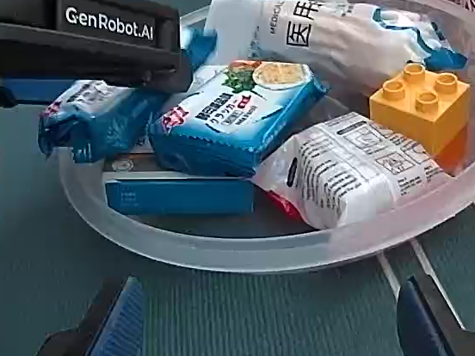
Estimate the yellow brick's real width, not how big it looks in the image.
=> about 3.8cm
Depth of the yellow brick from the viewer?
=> about 19.9cm
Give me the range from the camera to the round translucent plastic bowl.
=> about 16.6cm
